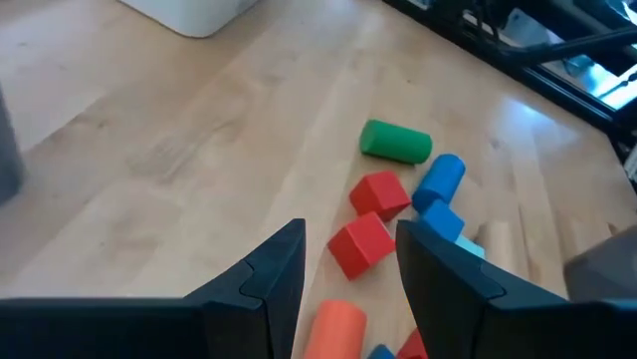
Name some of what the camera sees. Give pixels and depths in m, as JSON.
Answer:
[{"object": "blue cylinder", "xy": [441, 179], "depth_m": 0.274}, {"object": "orange cylinder", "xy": [336, 324], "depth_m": 0.173}, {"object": "green cylinder", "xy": [395, 140], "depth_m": 0.285}, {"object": "red cube", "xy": [360, 244], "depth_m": 0.204}]

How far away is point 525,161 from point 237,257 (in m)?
0.38

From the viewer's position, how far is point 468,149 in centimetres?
36.9

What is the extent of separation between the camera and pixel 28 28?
235 millimetres

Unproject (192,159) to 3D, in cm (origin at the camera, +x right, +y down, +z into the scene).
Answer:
(-9.0, -1.7, 22.6)

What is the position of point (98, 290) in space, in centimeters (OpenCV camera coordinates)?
(-11.4, 5.5, 16.3)

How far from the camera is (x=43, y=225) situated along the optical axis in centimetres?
17.0

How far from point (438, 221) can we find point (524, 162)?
23.8 cm

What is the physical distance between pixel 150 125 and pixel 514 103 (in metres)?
0.50

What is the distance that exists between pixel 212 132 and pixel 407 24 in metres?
0.40

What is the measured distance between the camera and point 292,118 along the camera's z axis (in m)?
0.29

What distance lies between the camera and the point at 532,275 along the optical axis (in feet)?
0.96

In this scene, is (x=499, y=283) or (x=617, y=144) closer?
(x=499, y=283)

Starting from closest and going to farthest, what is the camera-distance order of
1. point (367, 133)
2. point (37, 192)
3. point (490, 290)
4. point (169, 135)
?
1. point (490, 290)
2. point (37, 192)
3. point (169, 135)
4. point (367, 133)

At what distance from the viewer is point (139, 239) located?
184mm

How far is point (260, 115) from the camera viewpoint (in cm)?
27.5

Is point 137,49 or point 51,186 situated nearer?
point 51,186

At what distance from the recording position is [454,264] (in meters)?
0.07
